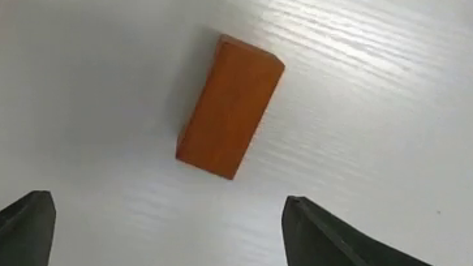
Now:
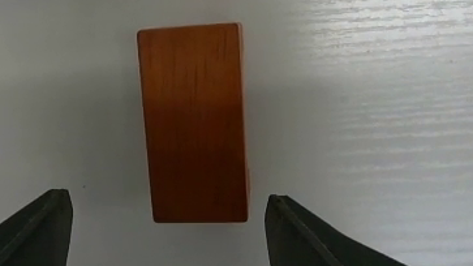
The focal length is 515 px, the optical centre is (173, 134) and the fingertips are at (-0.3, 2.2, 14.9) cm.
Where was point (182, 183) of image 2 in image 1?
[205, 143]
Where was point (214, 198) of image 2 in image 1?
[218, 160]
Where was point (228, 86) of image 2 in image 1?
[261, 101]
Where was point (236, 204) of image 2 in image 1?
[230, 169]
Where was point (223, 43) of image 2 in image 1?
[271, 74]
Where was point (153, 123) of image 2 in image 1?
[205, 101]
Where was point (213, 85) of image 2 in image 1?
[253, 96]
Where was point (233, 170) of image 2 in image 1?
[239, 149]
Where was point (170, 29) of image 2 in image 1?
[245, 50]
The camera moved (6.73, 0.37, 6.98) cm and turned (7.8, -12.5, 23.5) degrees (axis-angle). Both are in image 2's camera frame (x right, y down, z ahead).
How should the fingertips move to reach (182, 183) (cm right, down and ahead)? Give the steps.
In image 1: (205, 143)
Lens distortion: small
Without the rotation = (205, 143) rotated by (-7.8, 12.5, -23.5) degrees = (335, 176)
Parallax in x = 335 − 182 = 153 px
Pixels from centre = 335 − 173 = 162 px
Depth = (focal length × move right − pixels from centre × move ahead) / parallax = (515 × 6.73 − 162 × 6.98) / 153 = (3465.95 − 1130.76) / 153 = 2335.19 / 153 = 15.3 cm
Right of the camera = (x − centre x) × depth / focal length = (182 − 173) × 15.3 / 515 = 0.3 cm
Down from the camera = (y − centre y) × depth / focal length = (183 − 134) × 15.3 / 515 = 1.5 cm
From the fingertips = (right, down, depth) − fingertips = (0.3, 1.5, 15.3) − (-0.3, 2.2, 14.9) = (0.6, -0.7, 0.4) cm
Between the fingers? maybe
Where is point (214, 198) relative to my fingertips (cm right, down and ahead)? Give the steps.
In image 1: (218, 160)
Lens distortion: small
Without the rotation = (218, 160) rotated by (-7.8, 12.5, -23.5) degrees = (356, 187)
Parallax in x = 356 − 214 = 142 px
Pixels from centre = 356 − 173 = 183 px
Depth = (focal length × move right − pixels from centre × move ahead) / parallax = (515 × 6.73 − 183 × 6.98) / 142 = (3465.95 − 1277.34) / 142 = 2188.61 / 142 = 15.4 cm
Right of the camera = (x − centre x) × depth / focal length = (214 − 173) × 15.4 / 515 = 1.2 cm
Down from the camera = (y − centre y) × depth / focal length = (198 − 134) × 15.4 / 515 = 1.9 cm
From the fingertips = (right, down, depth) − fingertips = (1.2, 1.9, 15.4) − (-0.3, 2.2, 14.9) = (1.5, -0.3, 0.5) cm
Between the fingers? yes
